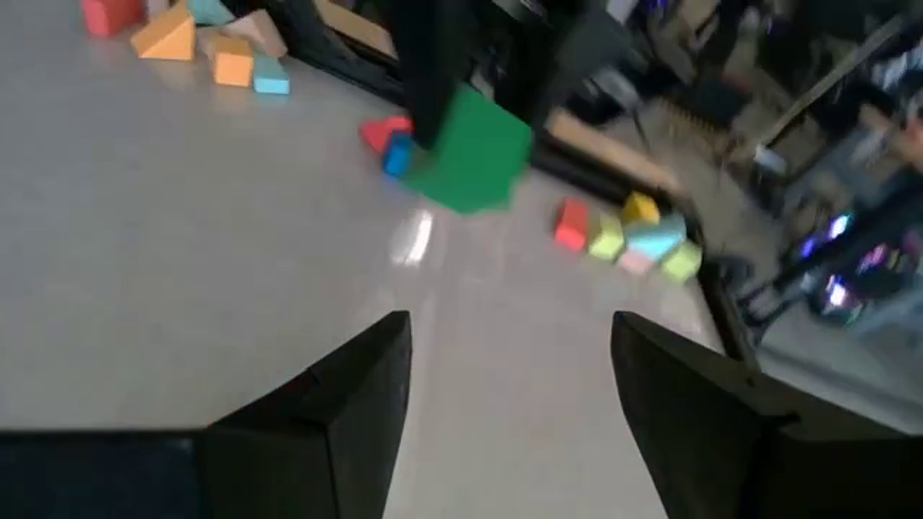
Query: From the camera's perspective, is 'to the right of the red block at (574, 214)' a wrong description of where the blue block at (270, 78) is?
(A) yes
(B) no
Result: (A)
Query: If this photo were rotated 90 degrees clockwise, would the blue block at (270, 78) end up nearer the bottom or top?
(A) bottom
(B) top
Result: (B)
